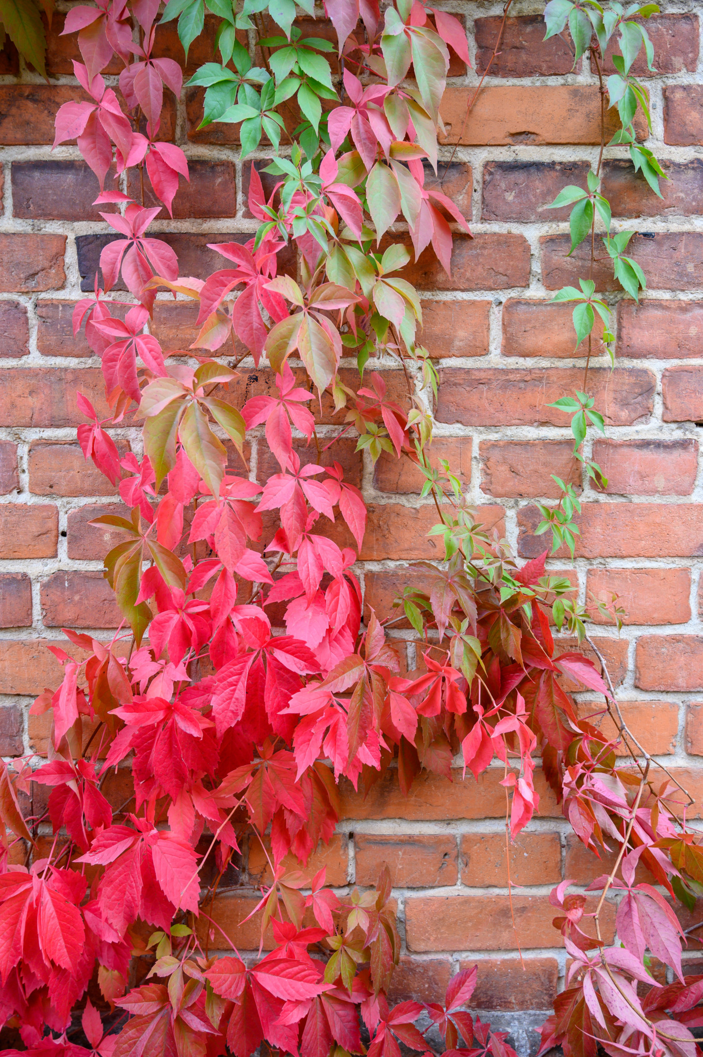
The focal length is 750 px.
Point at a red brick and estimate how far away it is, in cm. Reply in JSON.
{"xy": [438, 797], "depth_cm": 86.4}
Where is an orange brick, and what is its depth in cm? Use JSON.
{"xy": [406, 860], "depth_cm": 86.3}
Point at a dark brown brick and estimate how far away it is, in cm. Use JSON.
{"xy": [537, 394], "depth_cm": 84.9}
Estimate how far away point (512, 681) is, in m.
0.816
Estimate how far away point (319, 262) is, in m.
0.711
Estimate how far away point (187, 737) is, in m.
0.714
